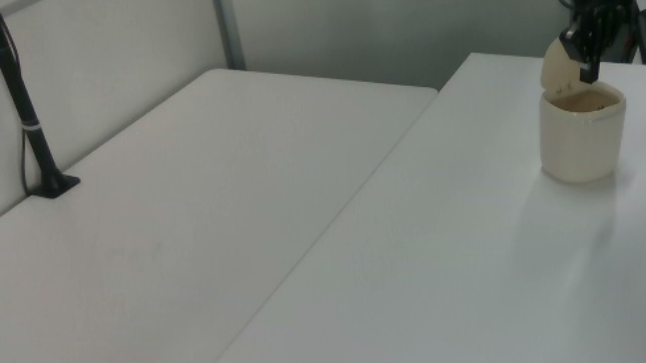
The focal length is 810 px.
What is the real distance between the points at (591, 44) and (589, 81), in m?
0.06
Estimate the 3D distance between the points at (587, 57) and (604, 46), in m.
0.04
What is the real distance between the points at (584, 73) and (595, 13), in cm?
9.2
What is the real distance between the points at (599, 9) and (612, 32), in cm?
6.3
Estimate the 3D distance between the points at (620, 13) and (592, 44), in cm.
6.9
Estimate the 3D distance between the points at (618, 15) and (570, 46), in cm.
9.7
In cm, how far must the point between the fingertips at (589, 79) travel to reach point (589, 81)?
1.3
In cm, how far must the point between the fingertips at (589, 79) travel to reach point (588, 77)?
1.9
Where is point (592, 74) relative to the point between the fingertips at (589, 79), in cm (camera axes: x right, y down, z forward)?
-0.1, -0.3, -2.1
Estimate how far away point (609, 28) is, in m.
1.13
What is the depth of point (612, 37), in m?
1.15
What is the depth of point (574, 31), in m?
1.09
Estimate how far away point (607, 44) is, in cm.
115.7
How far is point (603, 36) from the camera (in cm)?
113.3
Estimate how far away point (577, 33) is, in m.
1.10
